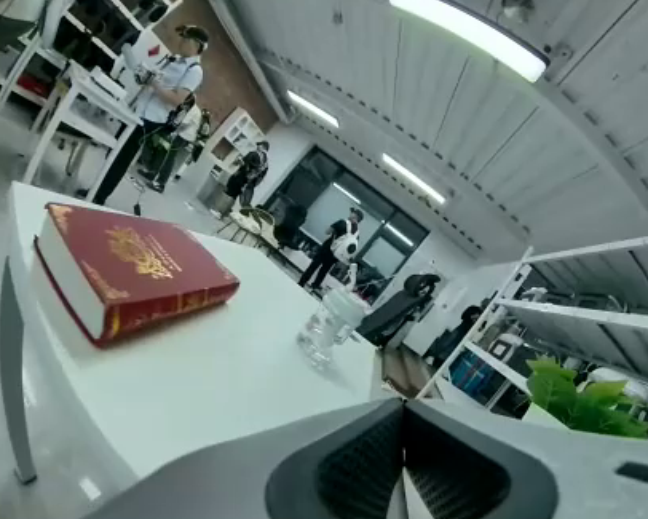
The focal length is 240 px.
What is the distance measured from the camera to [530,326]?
129.6 centimetres

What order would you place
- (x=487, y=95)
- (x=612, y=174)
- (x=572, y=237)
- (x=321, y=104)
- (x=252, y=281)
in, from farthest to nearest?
(x=321, y=104)
(x=572, y=237)
(x=487, y=95)
(x=612, y=174)
(x=252, y=281)

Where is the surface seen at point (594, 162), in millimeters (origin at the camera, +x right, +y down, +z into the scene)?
(2109, -909, 1112)

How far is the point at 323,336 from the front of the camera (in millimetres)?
466

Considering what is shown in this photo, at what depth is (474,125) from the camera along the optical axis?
204.2 centimetres

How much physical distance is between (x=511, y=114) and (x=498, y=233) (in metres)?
2.34

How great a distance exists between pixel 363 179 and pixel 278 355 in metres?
4.92

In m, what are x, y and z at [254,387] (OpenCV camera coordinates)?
(-0.096, 0.159, 0.293)

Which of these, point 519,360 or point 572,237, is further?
point 572,237

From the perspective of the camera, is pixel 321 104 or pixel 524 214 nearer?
pixel 524 214

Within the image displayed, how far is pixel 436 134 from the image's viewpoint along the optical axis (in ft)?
8.85

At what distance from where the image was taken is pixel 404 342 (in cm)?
420.3

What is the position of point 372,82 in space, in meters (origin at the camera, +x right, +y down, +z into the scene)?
(0.492, -2.328, 2.774)

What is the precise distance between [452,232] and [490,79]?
126.83 inches

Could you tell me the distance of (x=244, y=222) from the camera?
319.2cm

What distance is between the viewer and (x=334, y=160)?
16.918ft

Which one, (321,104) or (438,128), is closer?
(438,128)

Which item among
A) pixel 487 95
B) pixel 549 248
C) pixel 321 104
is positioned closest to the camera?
pixel 487 95

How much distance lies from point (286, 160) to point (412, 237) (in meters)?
3.25

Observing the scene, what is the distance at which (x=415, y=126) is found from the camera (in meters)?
2.90

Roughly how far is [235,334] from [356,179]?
16.349 feet

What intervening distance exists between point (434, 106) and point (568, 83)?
1526 millimetres

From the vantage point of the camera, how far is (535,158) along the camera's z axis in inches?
65.96
